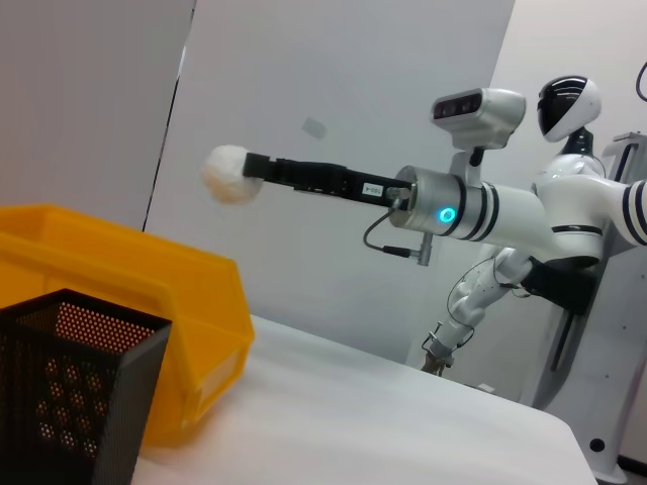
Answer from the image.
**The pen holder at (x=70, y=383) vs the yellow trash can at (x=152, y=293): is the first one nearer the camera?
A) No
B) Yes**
B

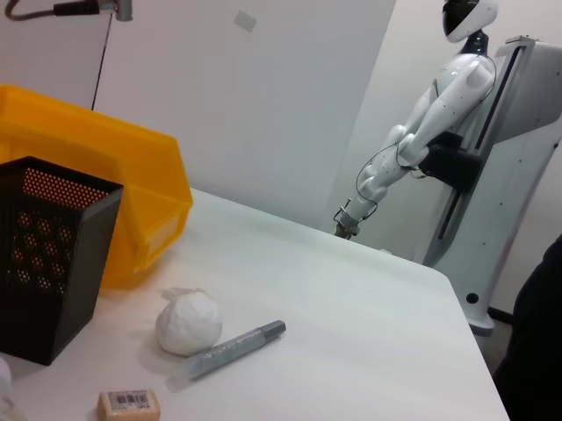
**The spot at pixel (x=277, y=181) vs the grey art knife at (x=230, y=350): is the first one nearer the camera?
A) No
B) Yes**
A

